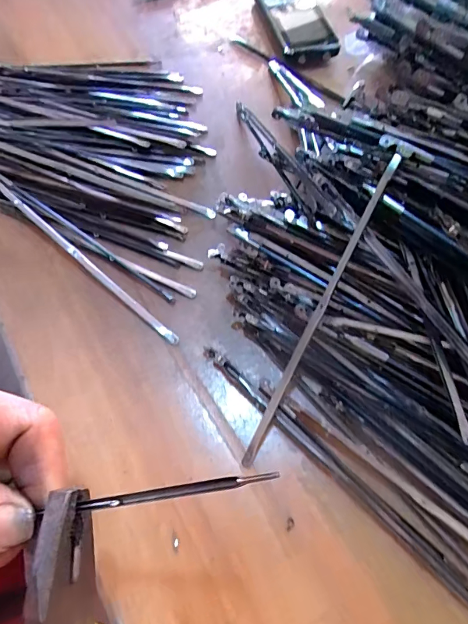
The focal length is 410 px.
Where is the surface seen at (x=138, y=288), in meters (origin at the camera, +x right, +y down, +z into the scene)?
(-0.062, -0.015, 0.265)

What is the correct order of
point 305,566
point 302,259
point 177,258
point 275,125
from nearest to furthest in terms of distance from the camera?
1. point 305,566
2. point 302,259
3. point 177,258
4. point 275,125

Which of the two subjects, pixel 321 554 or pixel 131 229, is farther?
pixel 131 229

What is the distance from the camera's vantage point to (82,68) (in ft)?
1.187

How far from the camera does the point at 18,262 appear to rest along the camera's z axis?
27.5cm

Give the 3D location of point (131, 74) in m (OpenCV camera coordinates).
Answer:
(-0.090, -0.210, 0.358)

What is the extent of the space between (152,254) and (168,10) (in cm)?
30.4

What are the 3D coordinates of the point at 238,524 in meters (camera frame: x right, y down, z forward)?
(0.002, 0.106, 0.203)

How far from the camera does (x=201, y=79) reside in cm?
36.4

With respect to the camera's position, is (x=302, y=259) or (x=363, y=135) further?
(x=302, y=259)

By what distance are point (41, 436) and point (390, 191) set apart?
197 mm

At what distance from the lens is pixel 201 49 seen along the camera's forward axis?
0.384 metres

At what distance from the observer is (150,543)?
0.199 m

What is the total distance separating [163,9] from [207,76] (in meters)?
0.119

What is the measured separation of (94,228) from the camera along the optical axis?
283mm

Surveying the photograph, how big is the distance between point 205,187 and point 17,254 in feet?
0.462

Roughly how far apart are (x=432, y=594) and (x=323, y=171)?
217mm

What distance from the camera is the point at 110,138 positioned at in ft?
1.006

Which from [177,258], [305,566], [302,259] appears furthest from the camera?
[177,258]

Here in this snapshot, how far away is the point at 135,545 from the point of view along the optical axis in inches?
7.79

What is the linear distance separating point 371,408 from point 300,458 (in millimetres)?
48

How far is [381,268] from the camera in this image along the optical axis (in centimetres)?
23.2

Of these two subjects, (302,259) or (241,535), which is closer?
(241,535)
